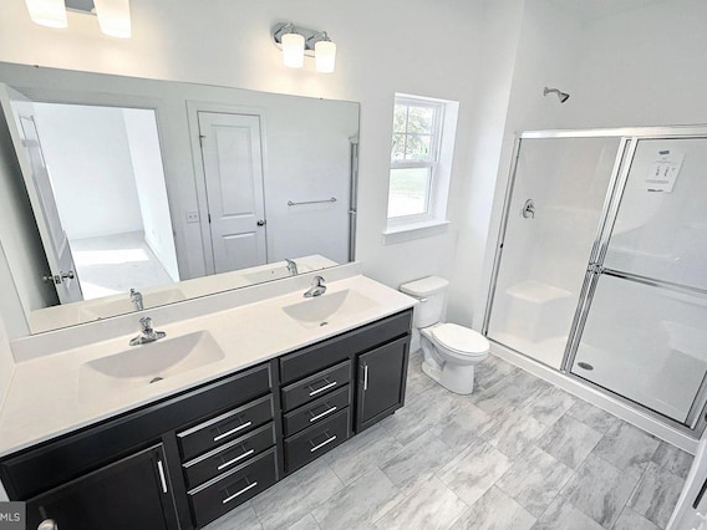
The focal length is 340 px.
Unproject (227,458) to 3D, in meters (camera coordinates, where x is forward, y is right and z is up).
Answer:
(1.37, -0.53, -0.80)

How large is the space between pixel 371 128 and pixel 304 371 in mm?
1471

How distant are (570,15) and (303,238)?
8.36ft

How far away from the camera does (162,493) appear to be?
1221 mm

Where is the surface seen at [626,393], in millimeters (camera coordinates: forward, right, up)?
(2351, 1825, -865)

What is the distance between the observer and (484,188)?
2.63 m

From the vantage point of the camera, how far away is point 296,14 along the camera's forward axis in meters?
1.60

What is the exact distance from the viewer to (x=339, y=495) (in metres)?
1.66

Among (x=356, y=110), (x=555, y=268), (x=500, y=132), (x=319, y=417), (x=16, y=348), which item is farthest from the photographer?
(x=555, y=268)

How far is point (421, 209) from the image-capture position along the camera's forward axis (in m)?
2.79

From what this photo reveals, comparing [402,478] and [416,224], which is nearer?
[402,478]

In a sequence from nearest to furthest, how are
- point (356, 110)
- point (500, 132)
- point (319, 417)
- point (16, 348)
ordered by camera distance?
point (16, 348) → point (319, 417) → point (356, 110) → point (500, 132)

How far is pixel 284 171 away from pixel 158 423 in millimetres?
1294

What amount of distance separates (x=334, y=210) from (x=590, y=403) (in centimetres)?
221

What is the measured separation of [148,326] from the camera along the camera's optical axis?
1.43m

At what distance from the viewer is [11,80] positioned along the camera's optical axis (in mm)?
1109

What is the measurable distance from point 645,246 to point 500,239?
2.87ft

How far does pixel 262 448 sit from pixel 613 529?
163 cm

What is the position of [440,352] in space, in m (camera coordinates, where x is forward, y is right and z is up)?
(2.43, 0.61, -0.63)

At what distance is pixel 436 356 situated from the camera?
8.39ft

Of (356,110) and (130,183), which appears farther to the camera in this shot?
(356,110)

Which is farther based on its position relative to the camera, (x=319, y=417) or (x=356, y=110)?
(x=356, y=110)

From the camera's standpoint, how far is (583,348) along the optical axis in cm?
259
